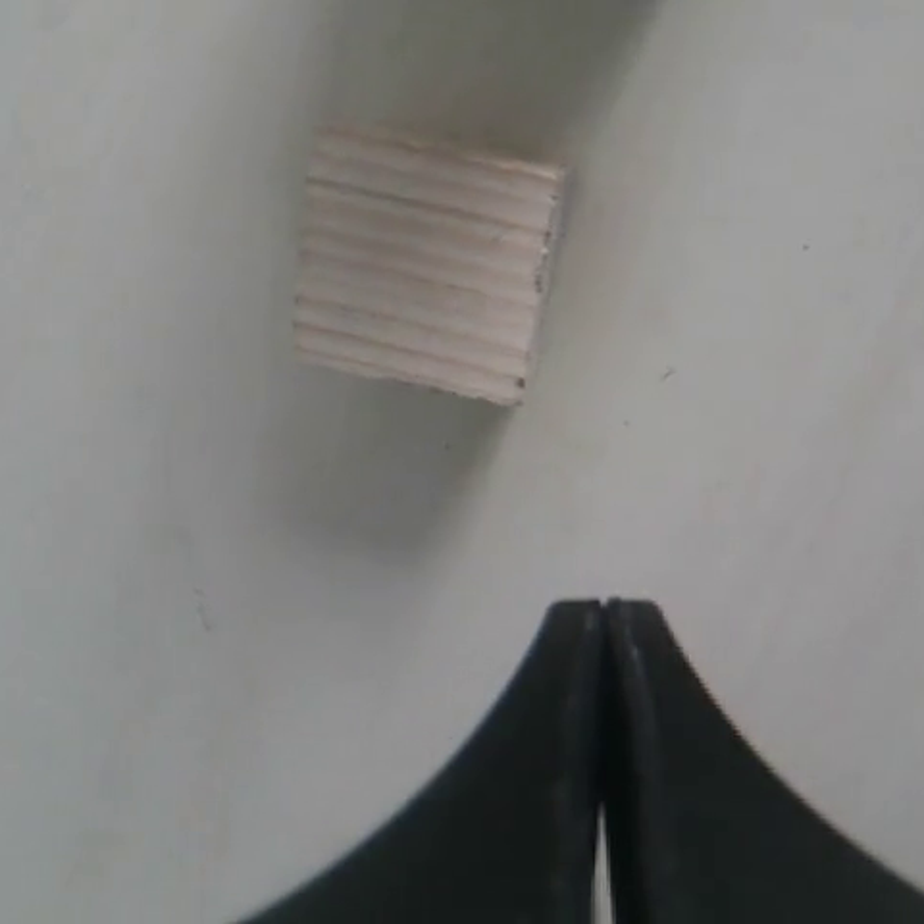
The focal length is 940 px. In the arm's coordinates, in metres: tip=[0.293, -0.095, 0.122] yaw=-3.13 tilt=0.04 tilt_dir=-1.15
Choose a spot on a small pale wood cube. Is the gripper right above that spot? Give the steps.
Small pale wood cube: pixel (428, 239)
Going straight down, the gripper lands at: (617, 376)
Error right in the image ≈ -0.039 m
Error up in the image ≈ 0.041 m
Image right, in the arm's axes = (cos(yaw), sin(yaw)) = (cos(-3.13), sin(-3.13)) = (-1.000, -0.012)
Image up, in the arm's axes = (-sin(yaw), cos(yaw)) = (0.012, -1.000)
Move = error right × image right + error up × image up = -0.039 × (-1.000, -0.012) + 0.041 × (0.012, -1.000) = (0.039, -0.041) m
New position = tip + move = (0.293, -0.095) + (0.039, -0.041) = (0.332, -0.136) m
Distance to move = √(0.039² + (-0.041)²) = 0.057 m
Lined up (within 0.02 m)? 0.057 ≥ 0.02, so no
